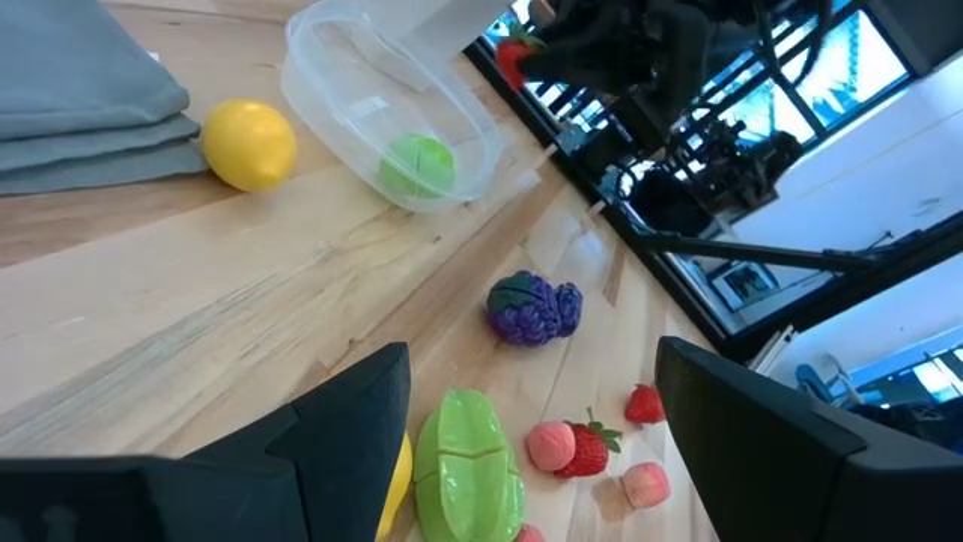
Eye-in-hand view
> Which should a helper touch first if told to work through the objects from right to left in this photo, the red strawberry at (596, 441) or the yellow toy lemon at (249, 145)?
the red strawberry
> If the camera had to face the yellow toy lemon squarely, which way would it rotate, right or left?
left
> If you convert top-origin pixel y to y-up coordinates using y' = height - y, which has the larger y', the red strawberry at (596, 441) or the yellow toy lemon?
the yellow toy lemon
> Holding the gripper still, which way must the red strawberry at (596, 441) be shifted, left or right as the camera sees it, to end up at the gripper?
left
